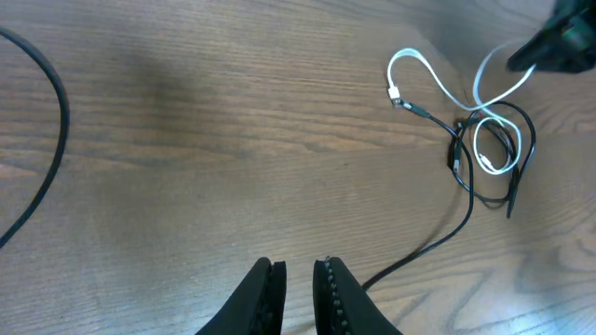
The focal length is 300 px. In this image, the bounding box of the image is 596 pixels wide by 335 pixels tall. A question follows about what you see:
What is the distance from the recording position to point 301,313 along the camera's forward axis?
0.29 metres

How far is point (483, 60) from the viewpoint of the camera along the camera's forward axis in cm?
51.5

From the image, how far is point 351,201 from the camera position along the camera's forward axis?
0.34 m

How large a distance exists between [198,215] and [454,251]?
12.41 inches

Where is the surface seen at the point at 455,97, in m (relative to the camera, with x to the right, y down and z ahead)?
(0.238, -0.108, 0.461)

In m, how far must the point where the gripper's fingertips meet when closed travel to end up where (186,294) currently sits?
0.20

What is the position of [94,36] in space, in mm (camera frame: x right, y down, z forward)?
(-196, -125, 285)

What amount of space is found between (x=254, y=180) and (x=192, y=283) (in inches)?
4.31

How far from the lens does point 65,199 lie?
0.24 metres

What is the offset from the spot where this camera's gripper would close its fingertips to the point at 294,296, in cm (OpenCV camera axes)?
(-0.4, 9.1, 19.8)

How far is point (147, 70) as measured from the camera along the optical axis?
295mm

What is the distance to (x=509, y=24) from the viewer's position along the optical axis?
57.9 centimetres

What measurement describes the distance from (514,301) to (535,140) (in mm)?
277

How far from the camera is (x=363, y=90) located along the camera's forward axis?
0.39m

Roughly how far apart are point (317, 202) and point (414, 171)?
5.86 inches

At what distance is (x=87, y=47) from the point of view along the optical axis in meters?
0.28

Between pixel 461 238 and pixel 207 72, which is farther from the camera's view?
pixel 461 238

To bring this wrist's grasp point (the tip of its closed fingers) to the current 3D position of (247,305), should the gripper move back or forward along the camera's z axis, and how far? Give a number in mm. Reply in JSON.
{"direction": "back", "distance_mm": 31}

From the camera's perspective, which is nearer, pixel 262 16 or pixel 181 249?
pixel 181 249

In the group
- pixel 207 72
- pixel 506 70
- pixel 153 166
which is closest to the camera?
pixel 153 166

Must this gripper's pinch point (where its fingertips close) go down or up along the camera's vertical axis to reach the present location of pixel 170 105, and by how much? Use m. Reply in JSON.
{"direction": "up", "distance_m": 0.095}

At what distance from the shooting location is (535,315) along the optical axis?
0.41m

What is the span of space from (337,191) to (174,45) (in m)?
0.23

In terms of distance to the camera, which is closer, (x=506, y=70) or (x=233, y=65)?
(x=233, y=65)

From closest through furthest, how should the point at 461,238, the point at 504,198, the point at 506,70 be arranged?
1. the point at 461,238
2. the point at 504,198
3. the point at 506,70

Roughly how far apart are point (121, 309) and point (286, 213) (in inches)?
6.37

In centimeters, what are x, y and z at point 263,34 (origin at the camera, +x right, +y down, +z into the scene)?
(-4.4, -15.8, 35.8)
